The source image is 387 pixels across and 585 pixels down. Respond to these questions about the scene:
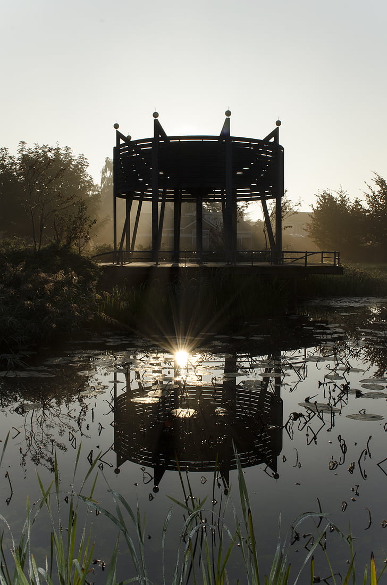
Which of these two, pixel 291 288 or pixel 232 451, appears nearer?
pixel 232 451

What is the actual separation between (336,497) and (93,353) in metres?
5.47

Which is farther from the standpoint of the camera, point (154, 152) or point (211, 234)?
point (211, 234)

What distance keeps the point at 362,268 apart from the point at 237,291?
75.1ft

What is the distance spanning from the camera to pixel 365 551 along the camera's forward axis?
2.87 m

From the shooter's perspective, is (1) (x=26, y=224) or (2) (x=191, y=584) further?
(1) (x=26, y=224)

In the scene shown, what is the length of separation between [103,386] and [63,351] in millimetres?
2372

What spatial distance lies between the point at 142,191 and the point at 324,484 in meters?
18.3

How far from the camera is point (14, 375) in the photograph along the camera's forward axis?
6.80 m

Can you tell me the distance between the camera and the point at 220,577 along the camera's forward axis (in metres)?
2.00

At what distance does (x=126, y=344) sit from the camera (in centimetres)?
909

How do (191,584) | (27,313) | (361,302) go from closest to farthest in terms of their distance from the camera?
(191,584) → (27,313) → (361,302)

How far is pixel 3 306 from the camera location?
9.05 meters

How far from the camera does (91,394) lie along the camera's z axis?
6062mm

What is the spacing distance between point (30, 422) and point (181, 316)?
6.90 metres

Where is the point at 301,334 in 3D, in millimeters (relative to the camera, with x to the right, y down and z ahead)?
(2202, 855, 10555)

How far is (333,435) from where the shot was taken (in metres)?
4.74

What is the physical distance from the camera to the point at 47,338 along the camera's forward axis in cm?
945

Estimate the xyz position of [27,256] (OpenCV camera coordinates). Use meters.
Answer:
(-3.92, -0.84, 12.29)

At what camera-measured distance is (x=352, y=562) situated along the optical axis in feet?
6.32

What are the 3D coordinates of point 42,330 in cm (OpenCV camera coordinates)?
(-273, 69, 937)

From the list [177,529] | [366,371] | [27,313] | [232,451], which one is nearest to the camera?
[177,529]

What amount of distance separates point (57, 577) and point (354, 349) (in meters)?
7.13
